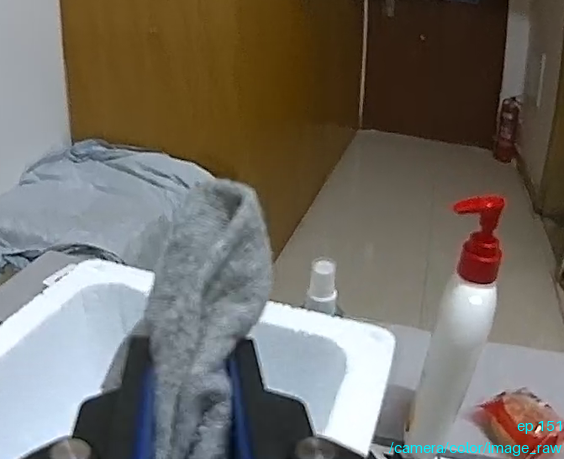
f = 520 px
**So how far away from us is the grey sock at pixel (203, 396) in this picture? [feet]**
Approximately 0.3 feet.

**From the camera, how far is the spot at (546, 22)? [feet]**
Close to 8.6 feet.

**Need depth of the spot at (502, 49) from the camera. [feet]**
Close to 10.8 feet.

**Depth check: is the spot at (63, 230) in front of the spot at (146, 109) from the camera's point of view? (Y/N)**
Y

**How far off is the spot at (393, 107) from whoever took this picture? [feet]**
It's 12.2 feet away.

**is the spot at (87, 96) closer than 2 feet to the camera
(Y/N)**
N

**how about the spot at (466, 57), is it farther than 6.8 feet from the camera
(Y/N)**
Y

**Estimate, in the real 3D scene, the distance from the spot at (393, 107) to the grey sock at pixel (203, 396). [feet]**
About 12.6 feet, straight-line.

